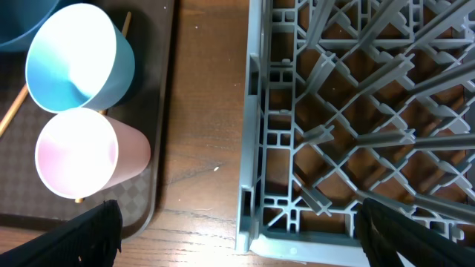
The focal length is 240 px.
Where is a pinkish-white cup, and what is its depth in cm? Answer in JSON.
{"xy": [93, 150], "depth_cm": 25.2}
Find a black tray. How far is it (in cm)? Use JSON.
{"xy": [35, 210], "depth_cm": 29.4}
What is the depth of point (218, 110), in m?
0.277
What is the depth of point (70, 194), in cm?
20.2
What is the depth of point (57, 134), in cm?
21.1
